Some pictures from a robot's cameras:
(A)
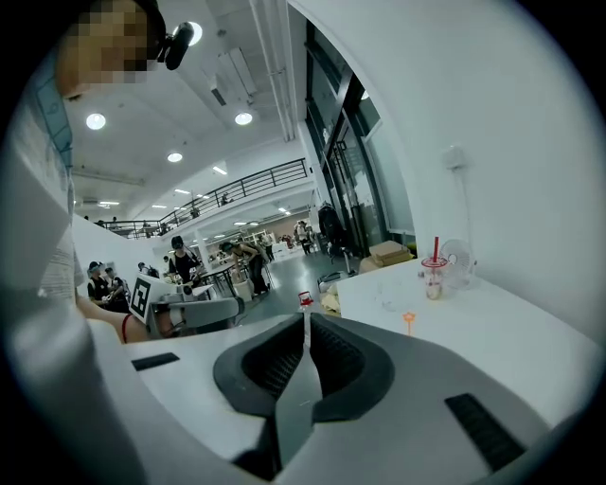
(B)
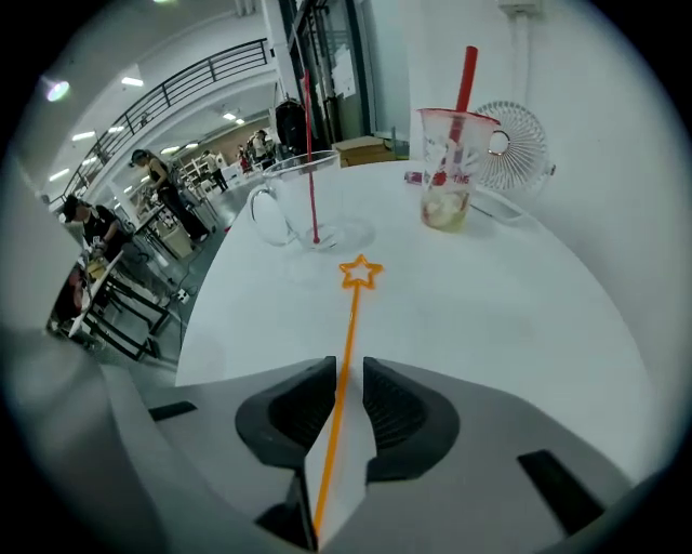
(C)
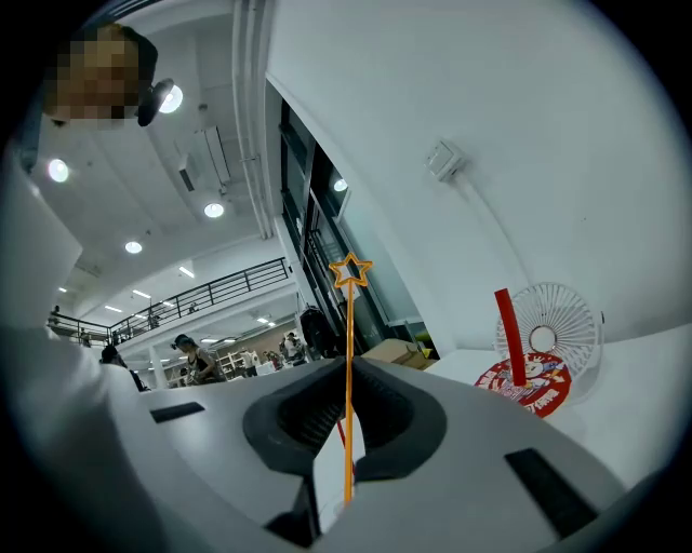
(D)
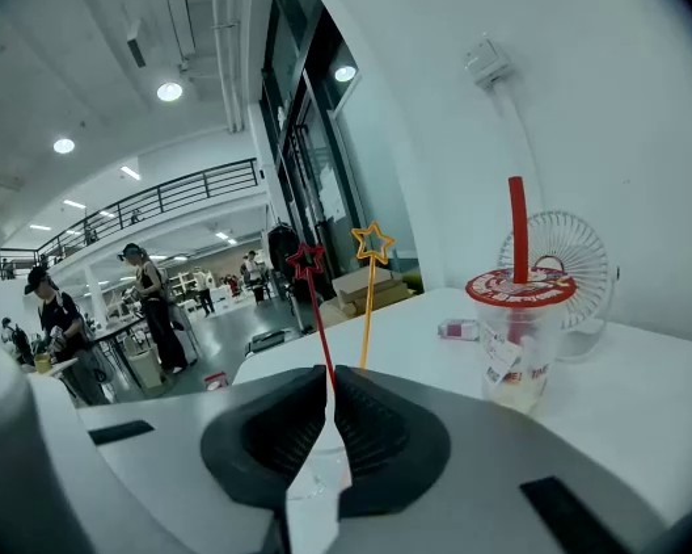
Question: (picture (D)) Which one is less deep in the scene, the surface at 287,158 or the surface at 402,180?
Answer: surface at 402,180

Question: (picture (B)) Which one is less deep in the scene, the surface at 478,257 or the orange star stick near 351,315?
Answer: orange star stick near 351,315

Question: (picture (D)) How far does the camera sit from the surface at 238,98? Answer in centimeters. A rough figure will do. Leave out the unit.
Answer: 288

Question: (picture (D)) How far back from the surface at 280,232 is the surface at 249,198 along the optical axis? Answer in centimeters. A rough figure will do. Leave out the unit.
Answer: 112

